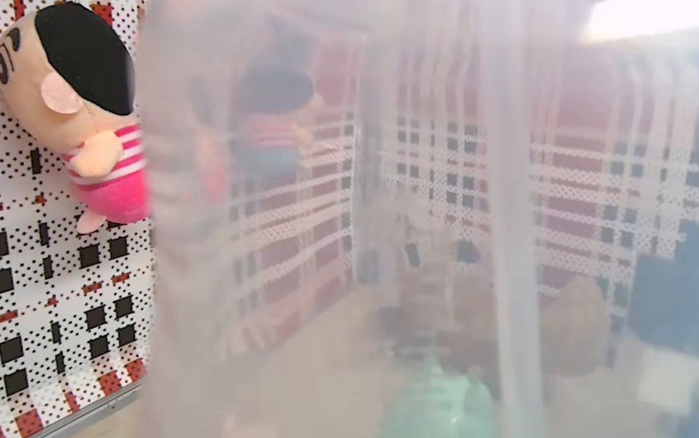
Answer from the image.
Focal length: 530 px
How far does the surface at (69, 388) lie from the point of view of this shot (m)?
Answer:
Roughly 0.638 m from the viewpoint.
How far does the surface at (92, 101) lie from the point of view of this shot (m)?
Answer:
Roughly 0.467 m from the viewpoint.
How far does the surface at (134, 141) lie from the point of view of this shot (m)?
Answer:
Roughly 0.504 m from the viewpoint.
How far does the surface at (110, 275) lie from the point of view of this shot (m)?
Answer:
Roughly 0.648 m from the viewpoint.
What distance separates the surface at (110, 275) from the surface at (69, 388) (m)?
Answer:
That's roughly 0.119 m.
